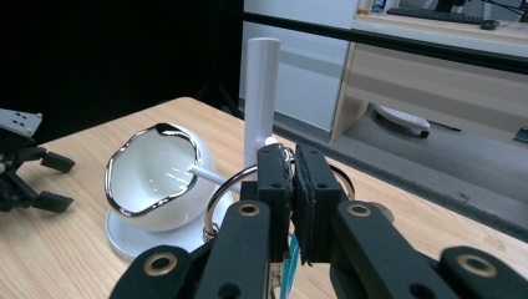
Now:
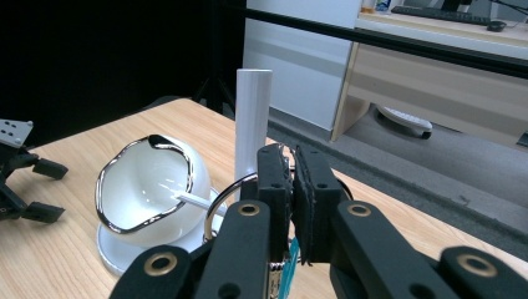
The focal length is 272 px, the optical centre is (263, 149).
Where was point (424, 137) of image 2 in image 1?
[422, 137]
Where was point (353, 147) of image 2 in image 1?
[352, 147]
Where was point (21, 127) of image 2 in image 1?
[32, 119]
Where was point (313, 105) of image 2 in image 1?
[311, 106]
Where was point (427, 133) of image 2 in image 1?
[425, 133]
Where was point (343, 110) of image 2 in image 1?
[341, 110]
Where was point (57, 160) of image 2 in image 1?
[64, 154]
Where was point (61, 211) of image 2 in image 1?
[70, 201]
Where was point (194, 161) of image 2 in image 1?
[201, 147]
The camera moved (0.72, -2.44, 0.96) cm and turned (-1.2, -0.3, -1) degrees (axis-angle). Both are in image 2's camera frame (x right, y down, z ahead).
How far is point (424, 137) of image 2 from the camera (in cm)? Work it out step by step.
Same point in image 1: (422, 137)
Lens distortion: small
Corrected for the turn = (422, 137) rotated by (1.2, 0.3, 1) degrees = (424, 134)
Disparity in y = 134 − 137 = -3 px, too small to triangulate
Estimated depth ≈ 183.2 cm
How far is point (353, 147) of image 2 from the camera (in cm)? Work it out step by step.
Same point in image 1: (352, 147)
Lens distortion: small
Corrected for the turn = (352, 147) rotated by (1.2, 0.3, 1) degrees = (354, 143)
Disparity in y = 143 − 147 = -4 px, too small to triangulate
Estimated depth ≈ 166.2 cm
